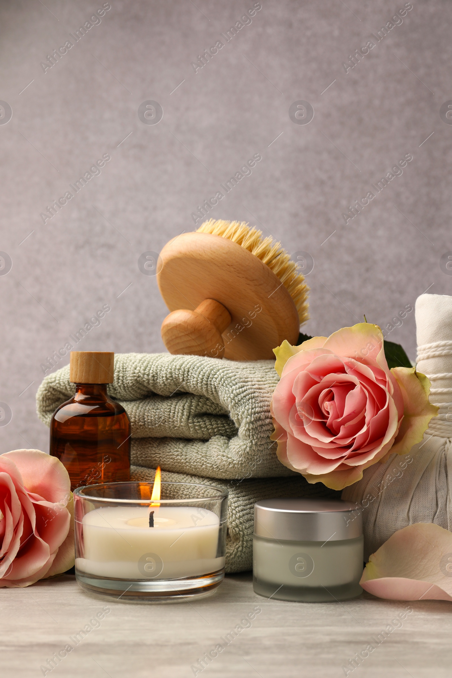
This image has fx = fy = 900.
The width across the amber glass bottle works out to 0.05 m.
The estimated width of the clear glass candle holder is 0.08 m.
The distance from the camera to the clear glass candle holder comes out to 0.50 m.
